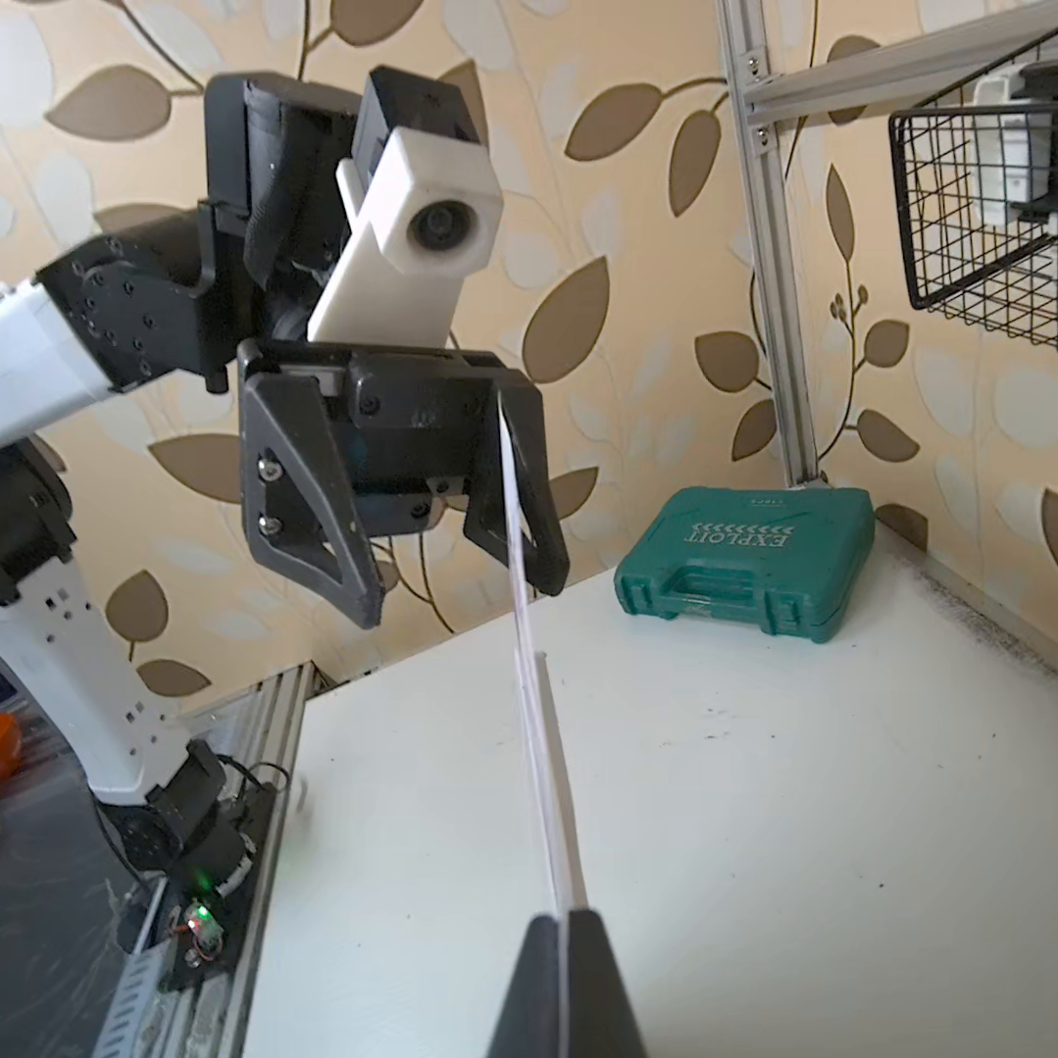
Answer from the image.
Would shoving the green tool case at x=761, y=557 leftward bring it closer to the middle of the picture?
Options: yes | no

yes

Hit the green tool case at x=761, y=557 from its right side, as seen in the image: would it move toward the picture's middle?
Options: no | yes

yes

